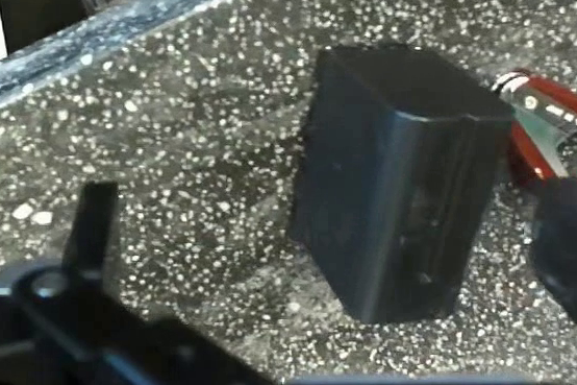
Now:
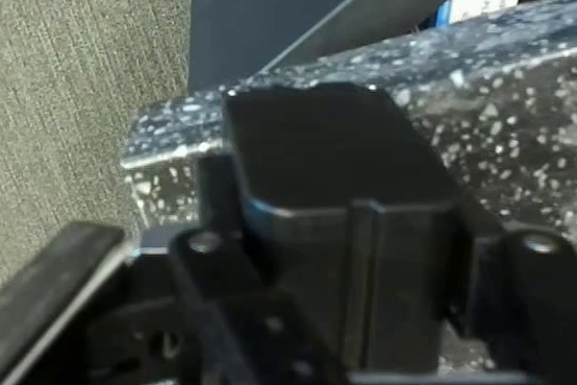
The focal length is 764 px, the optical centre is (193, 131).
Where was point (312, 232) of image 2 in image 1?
moved
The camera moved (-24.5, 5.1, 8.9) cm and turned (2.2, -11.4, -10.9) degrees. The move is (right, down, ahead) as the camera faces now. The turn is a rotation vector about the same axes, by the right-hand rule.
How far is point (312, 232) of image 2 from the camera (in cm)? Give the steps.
In image 1: it moved, so can't triangulate
Depth by eye ≈ 13.1 cm
